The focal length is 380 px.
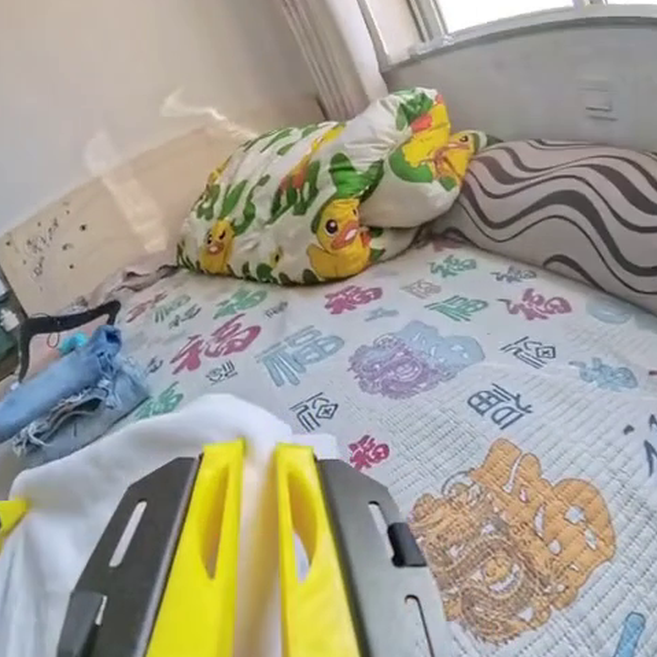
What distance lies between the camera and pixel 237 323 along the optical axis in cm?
94.3

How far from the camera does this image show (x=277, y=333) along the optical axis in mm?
810

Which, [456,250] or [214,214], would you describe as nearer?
[456,250]

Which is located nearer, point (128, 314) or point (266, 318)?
point (266, 318)

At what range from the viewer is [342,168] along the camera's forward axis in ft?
2.99

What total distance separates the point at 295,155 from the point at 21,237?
1763mm

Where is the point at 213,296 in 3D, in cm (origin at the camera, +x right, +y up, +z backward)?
(-35.9, 11.0, -121.7)

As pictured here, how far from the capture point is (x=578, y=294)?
660 mm

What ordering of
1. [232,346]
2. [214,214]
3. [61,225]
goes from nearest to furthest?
1. [232,346]
2. [214,214]
3. [61,225]

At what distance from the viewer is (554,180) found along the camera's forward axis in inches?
30.99

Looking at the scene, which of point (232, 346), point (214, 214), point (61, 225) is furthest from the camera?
point (61, 225)

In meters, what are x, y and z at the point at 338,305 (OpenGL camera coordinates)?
(0.021, 0.050, -0.847)

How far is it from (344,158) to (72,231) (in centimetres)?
177.7

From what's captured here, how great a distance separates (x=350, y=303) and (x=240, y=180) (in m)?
0.77

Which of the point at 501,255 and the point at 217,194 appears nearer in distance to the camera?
the point at 501,255

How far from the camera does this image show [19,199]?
181.2 centimetres

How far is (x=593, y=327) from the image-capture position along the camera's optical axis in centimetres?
55.7

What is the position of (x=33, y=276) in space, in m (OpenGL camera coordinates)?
(-1.665, 0.428, -1.879)

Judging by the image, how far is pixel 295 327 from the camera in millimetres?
814

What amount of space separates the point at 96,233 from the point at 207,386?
177.9cm

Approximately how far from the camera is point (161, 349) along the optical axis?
976 mm

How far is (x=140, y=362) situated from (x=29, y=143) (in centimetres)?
190.9

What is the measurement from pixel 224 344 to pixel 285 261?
0.984 feet
